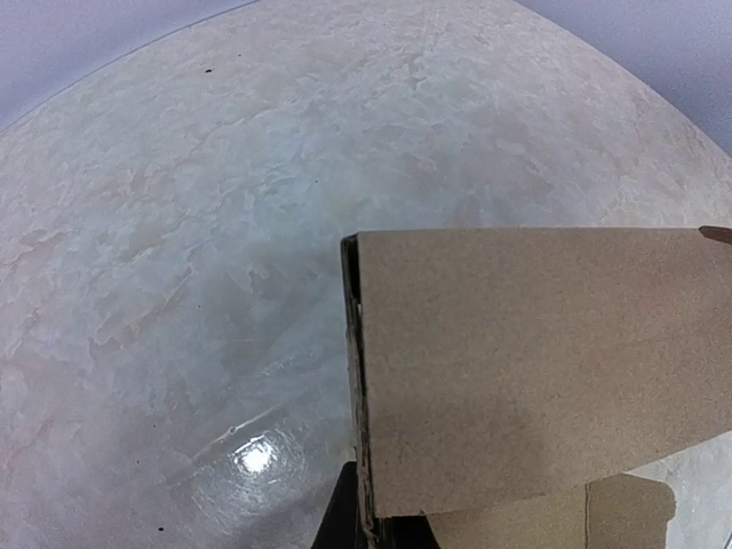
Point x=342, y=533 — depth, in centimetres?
6 cm
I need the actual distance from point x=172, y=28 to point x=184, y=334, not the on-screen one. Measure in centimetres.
41 cm
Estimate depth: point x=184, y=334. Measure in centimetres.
21 cm
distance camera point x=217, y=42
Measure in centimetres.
36 cm
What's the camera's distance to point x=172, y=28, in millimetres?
393 mm
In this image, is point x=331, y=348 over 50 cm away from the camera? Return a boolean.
false
